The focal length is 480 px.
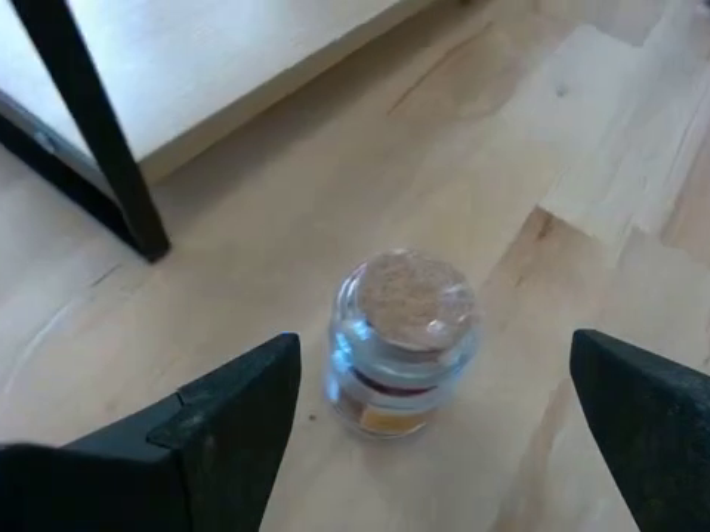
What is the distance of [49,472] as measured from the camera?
4.1 cm

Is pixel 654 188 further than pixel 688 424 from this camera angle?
Yes

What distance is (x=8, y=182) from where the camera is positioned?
0.199 meters

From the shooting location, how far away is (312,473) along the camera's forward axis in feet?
0.486

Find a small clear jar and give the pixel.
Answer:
[403, 343]

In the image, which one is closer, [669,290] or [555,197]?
[669,290]

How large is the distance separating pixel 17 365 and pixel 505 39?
0.304 metres

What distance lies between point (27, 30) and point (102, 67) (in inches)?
3.04

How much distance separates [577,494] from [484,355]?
0.177 ft

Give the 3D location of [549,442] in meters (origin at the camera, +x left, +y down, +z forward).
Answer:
(-0.067, 0.061, 0.159)

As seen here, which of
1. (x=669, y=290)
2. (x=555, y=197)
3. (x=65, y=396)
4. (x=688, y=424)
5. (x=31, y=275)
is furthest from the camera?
(x=555, y=197)

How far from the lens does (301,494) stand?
14.4 centimetres

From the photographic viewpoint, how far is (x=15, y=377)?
15.7 cm

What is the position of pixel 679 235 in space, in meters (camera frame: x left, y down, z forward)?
(-0.156, -0.015, 0.219)

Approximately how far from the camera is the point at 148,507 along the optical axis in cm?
5.4

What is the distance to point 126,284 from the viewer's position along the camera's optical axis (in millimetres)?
178

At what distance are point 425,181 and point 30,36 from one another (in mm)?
154

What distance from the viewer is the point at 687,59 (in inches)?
12.22
